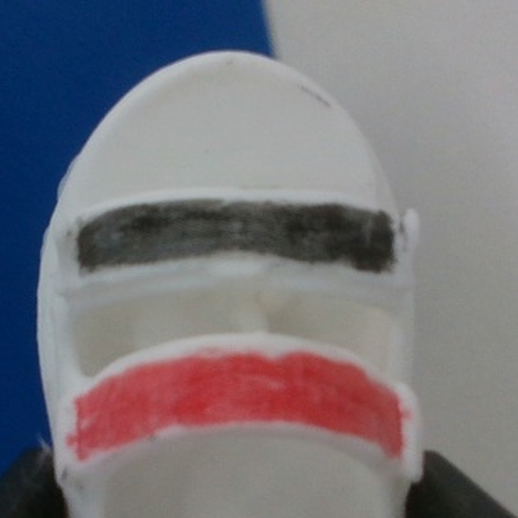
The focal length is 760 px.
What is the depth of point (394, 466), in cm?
11.3
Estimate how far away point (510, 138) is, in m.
0.177
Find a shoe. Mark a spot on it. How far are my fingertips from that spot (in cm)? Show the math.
Where the fingertips would meet: pixel (220, 511), depth ≈ 11.9 cm
Shoe: pixel (226, 337), depth ≈ 8.8 cm
Forward = object depth − fingertip depth = 8.8 − 11.9 = -3.1 cm
Right of the fingertips ≈ -0.1 cm
Down from the fingertips ≈ -2.9 cm
Distance = √(forward² + right² + down²) = √((-3.1)² + (-0.1)² + (-2.9)²) = 4.2 cm
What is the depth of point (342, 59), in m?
0.168
